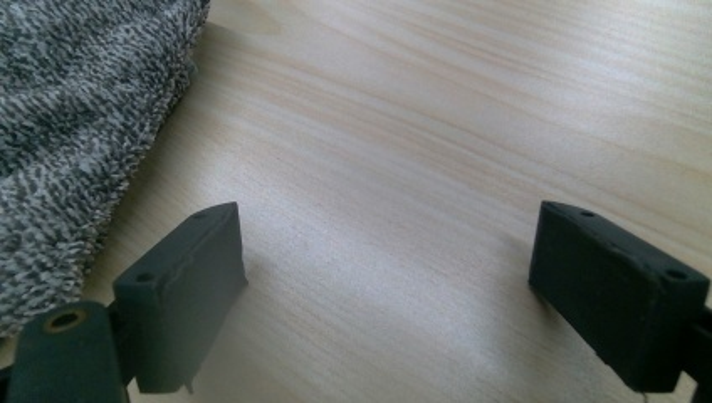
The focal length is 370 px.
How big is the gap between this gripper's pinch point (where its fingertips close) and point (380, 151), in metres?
0.03

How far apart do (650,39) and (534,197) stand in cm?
9.7

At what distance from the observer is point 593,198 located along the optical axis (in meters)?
0.11

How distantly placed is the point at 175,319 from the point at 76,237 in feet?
0.12

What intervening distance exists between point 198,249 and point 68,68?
0.254 ft

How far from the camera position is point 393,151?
12.2 cm

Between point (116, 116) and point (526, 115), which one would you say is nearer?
point (116, 116)

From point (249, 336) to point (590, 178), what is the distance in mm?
113

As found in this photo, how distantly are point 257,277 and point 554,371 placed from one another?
81mm

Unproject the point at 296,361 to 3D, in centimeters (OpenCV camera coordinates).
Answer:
(-1.5, 4.1, 9.2)

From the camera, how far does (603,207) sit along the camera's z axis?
0.364 feet

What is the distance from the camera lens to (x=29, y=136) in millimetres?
89

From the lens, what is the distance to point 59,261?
0.08 m

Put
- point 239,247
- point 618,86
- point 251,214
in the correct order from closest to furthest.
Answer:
point 239,247
point 251,214
point 618,86

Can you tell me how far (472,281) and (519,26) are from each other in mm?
114

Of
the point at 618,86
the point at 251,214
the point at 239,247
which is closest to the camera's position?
the point at 239,247

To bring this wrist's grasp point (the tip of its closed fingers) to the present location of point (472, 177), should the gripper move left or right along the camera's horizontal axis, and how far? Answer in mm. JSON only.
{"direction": "right", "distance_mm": 29}

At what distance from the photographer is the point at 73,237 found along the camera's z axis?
0.259ft

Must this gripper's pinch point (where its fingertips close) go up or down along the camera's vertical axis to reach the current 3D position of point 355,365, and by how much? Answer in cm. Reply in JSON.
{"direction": "down", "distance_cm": 3.5}

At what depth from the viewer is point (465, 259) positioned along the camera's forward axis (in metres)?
0.10

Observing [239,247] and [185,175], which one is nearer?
[239,247]

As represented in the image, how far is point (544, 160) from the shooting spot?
4.71 inches

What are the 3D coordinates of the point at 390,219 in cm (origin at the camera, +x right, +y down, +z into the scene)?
(1.1, 0.5, 11.0)

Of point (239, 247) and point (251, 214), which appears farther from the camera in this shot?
point (251, 214)

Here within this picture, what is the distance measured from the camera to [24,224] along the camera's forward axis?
0.07 m

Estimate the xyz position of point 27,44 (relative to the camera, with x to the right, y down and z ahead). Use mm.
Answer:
(-92, -44, 101)

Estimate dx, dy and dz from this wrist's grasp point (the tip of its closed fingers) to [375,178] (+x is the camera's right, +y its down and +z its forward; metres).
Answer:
(-0.002, -0.014, 0.005)
